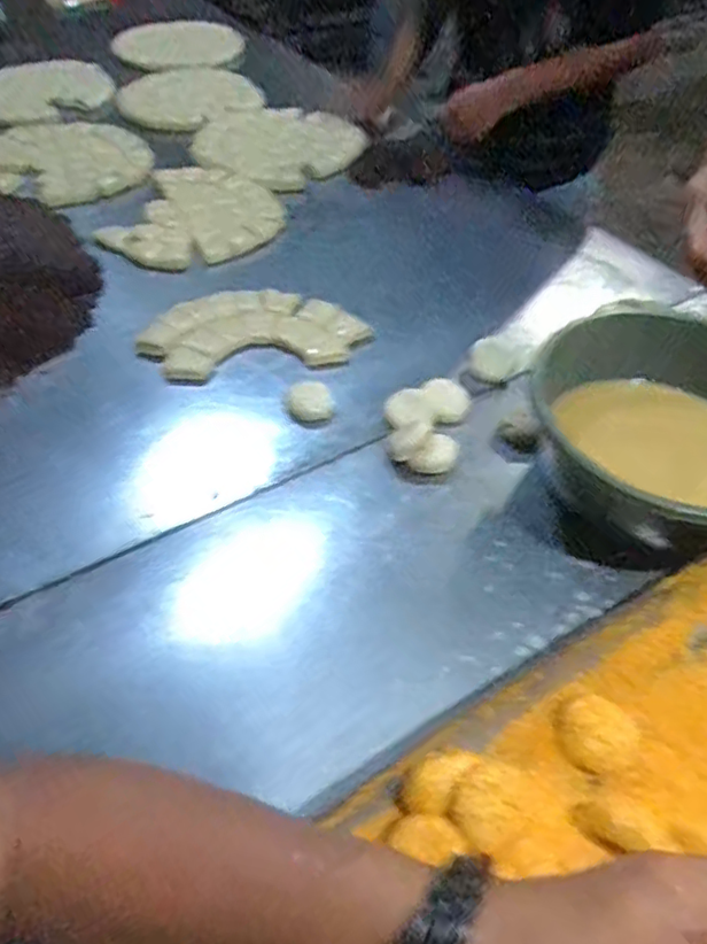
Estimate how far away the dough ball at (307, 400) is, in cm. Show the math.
Opposite edges: (285, 402), (334, 402)
Actual size ≈ 6.0 cm
Size in pixels = 334 - 285 = 49 px
Focal length ≈ 680 px
Depth = focal length × actual size / size in pixels = 680 × 6.0 / 49 = 83.3 cm
